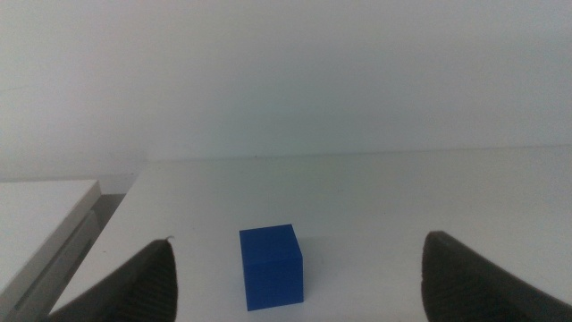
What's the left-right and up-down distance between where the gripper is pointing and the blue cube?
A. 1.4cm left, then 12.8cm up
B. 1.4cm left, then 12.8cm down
B
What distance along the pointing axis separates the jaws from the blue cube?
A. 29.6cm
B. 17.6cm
B
